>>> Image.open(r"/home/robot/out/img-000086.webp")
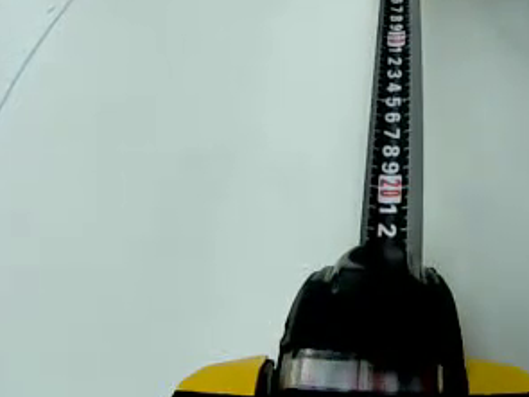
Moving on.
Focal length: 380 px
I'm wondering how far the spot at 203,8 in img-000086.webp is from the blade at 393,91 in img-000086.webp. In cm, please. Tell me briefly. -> That's roughly 19.2 cm.
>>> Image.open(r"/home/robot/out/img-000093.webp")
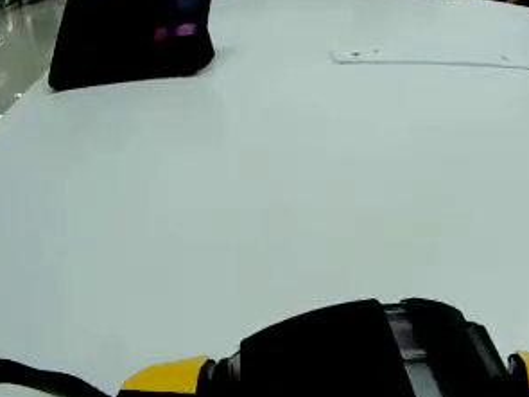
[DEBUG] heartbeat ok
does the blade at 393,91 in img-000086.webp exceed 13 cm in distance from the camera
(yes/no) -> Yes.
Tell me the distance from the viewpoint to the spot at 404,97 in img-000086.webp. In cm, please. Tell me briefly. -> I'd estimate 19.3 cm.
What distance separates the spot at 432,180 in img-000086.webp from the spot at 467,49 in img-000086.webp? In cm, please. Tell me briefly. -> ~9.9 cm
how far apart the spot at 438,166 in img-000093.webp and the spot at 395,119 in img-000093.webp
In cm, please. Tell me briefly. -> Just about 7.6 cm.
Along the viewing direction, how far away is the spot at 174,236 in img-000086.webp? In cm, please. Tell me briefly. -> It's about 20.7 cm away.
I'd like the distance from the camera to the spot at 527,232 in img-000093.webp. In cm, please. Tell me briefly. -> Looks like 20.3 cm.
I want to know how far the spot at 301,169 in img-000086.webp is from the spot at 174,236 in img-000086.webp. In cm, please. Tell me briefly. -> About 7.9 cm, straight-line.
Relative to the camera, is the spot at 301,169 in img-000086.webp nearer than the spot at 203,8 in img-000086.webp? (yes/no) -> Yes.
